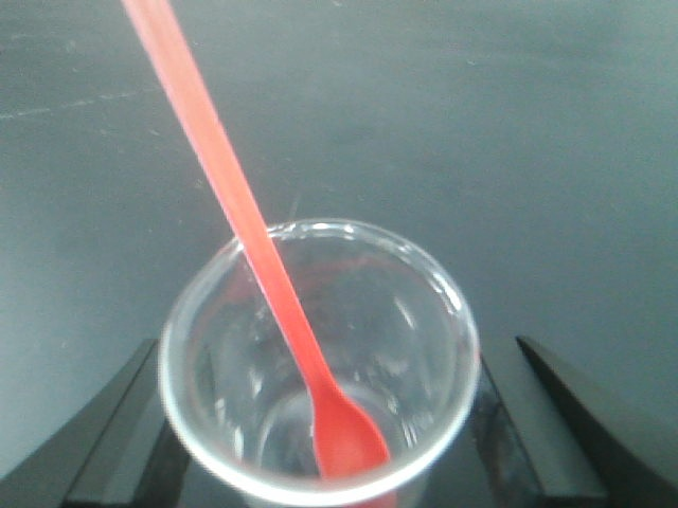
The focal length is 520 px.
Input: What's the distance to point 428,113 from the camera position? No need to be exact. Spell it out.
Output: Twenty-six centimetres.
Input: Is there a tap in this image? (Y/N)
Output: N.
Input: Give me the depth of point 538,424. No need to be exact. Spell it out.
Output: Eight centimetres.
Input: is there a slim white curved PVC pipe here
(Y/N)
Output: N.
